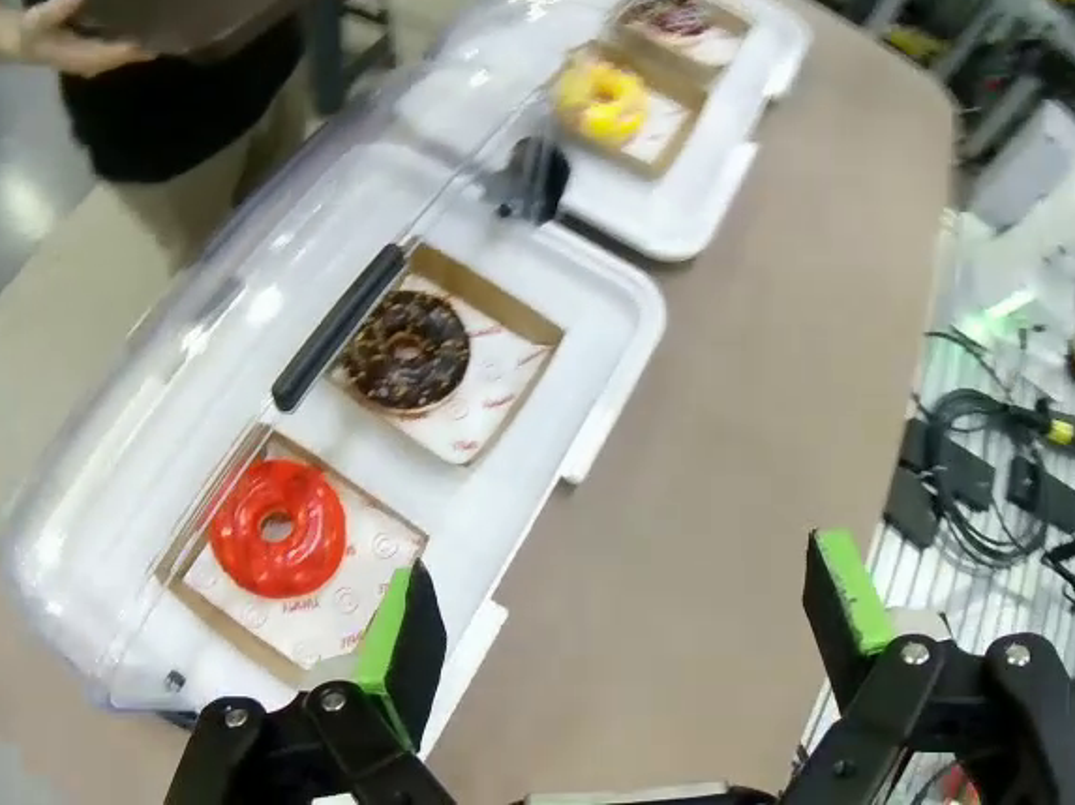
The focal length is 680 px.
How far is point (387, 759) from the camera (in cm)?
8.2
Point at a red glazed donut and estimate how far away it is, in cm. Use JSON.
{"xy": [287, 490], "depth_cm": 41.0}
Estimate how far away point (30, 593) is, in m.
0.24
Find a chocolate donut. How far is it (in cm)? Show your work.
Position in the image: (408, 353)
Opposite edges: (373, 402), (449, 306)
Span in pixels = sqrt((449 - 373)^2 + (402 - 306)^2) = 122 px
Actual span: about 9.0 cm
Depth = focal length * actual span / span in pixels = 680 * 9.0 / 122 = 50.2 cm
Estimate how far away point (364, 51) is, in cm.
174.7
